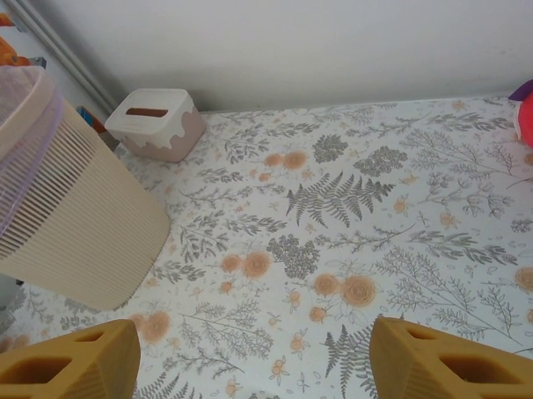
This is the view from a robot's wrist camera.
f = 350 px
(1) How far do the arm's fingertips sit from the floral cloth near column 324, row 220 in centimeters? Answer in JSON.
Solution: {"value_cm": 41.4}
